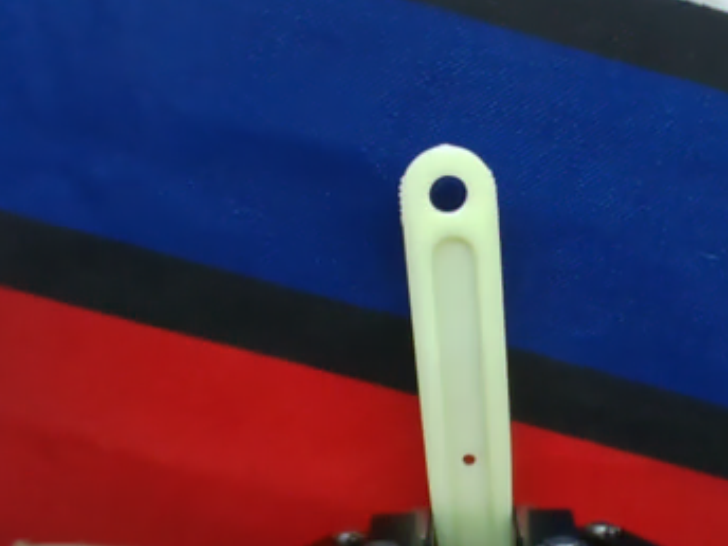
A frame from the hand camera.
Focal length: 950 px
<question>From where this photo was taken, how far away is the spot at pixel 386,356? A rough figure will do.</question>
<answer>27 centimeters</answer>
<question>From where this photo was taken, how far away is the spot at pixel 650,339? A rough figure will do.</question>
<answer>26 centimeters</answer>
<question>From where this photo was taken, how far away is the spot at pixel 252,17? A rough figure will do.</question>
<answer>26 centimeters</answer>
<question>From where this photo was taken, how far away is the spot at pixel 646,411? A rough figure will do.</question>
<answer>26 centimeters</answer>
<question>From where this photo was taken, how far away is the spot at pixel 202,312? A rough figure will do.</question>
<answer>27 centimeters</answer>
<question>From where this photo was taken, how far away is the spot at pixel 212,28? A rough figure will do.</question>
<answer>26 centimeters</answer>
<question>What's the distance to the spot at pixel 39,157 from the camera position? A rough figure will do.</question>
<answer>27 centimeters</answer>
